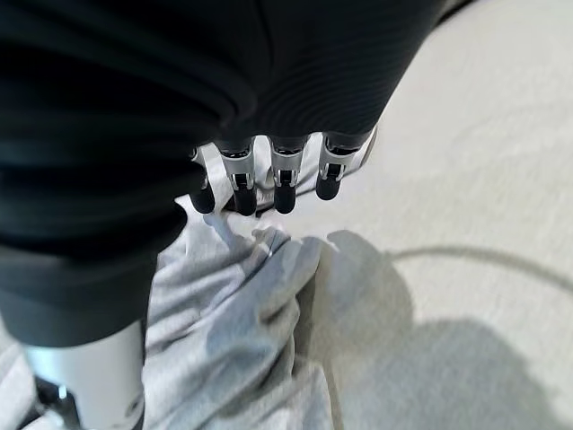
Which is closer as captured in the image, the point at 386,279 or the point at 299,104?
the point at 299,104

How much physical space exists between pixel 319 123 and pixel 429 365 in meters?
0.125

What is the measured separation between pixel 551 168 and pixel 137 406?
0.771 feet

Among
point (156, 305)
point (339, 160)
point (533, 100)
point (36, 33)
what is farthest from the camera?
point (533, 100)

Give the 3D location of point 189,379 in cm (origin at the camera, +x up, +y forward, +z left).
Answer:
(-8.3, 13.7, 4.9)

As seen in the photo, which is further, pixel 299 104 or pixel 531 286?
pixel 531 286

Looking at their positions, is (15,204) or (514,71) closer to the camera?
(15,204)

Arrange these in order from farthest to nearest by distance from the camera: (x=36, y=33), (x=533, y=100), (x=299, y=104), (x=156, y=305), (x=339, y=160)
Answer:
1. (x=533, y=100)
2. (x=156, y=305)
3. (x=339, y=160)
4. (x=299, y=104)
5. (x=36, y=33)

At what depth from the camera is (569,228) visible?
150mm

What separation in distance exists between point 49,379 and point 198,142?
0.059 metres

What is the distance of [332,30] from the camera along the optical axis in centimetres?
5.9

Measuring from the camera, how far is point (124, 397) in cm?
6.4

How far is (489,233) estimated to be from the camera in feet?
0.539

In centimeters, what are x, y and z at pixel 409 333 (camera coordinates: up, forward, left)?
(-6.1, 14.6, -6.3)

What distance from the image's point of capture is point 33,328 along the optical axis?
2.00 inches

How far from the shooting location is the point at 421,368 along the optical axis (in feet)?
0.445

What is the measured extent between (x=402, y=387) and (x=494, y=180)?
0.138 metres

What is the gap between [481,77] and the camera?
0.861 ft

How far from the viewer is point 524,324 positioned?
0.134m

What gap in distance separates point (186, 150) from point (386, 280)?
145 millimetres

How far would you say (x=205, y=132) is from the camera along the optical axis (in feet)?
0.205

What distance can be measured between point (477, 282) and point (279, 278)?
0.338 ft

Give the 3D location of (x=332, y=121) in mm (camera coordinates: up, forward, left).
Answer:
(28, 89, -14)
